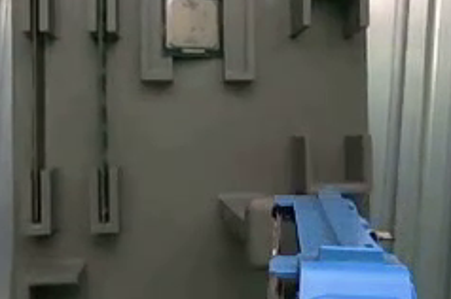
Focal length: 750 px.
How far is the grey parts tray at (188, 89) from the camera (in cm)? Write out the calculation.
Real size: about 20.1 cm
Opposite edges: (14, 157), (370, 157)
Size in pixels = 370 - 14 = 356 px
Depth = focal length * real size / size in pixels = 750 * 20.1 / 356 = 42.3 cm
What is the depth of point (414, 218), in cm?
47.3
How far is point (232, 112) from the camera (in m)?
0.444
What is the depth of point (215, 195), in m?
0.442
